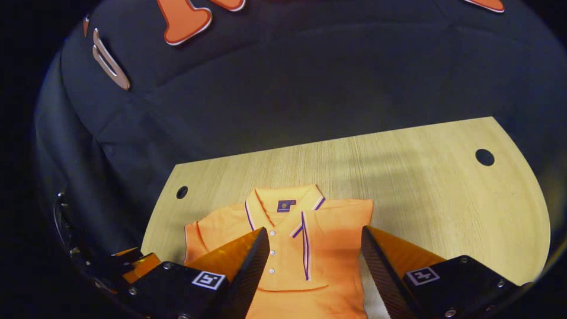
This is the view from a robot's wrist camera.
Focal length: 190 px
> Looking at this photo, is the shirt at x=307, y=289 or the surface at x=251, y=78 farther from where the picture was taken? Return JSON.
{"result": "surface at x=251, y=78"}
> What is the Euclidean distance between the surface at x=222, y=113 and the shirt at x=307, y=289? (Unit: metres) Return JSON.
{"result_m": 0.438}
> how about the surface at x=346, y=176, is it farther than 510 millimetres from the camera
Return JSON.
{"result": false}
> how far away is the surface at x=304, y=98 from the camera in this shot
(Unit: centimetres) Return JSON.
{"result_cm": 35.5}
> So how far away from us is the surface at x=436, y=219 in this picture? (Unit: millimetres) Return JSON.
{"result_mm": 235}
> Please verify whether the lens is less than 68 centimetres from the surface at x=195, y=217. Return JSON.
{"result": true}
